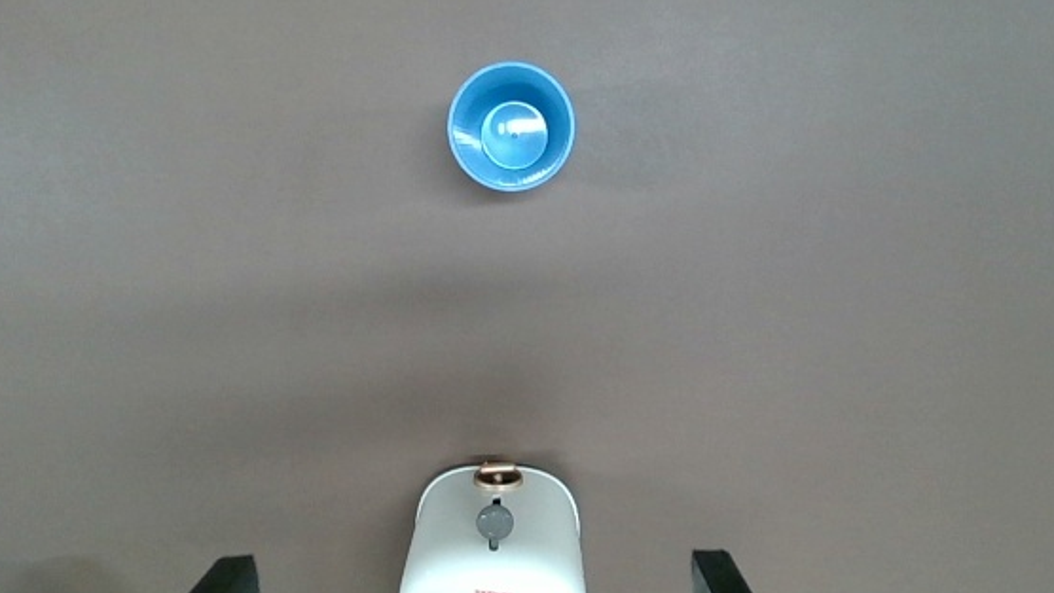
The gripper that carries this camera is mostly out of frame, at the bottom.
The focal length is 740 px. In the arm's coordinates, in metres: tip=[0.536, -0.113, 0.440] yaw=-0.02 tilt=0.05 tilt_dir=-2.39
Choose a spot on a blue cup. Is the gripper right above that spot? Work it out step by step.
Blue cup: at (512, 114)
Going straight down, the gripper lands at: (523, 291)
Error right in the picture ≈ -0.007 m
Error up in the picture ≈ 0.140 m
Picture right, in the arm's axes = (cos(yaw), sin(yaw)) = (cos(-0.02), sin(-0.02)) = (1.000, -0.020)
Picture up, in the arm's axes = (-sin(yaw), cos(yaw)) = (0.020, 1.000)
Move = error right × picture right + error up × picture up = -0.007 × (1.000, -0.020) + 0.140 × (0.020, 1.000) = (-0.004, 0.140) m
New position = tip + move = (0.536, -0.113) + (-0.004, 0.140) = (0.532, 0.027) m
Distance to move = √((-0.004)² + 0.140²) = 0.140 m
Lined up (within 0.02 m)? 0.140 ≥ 0.02, so no
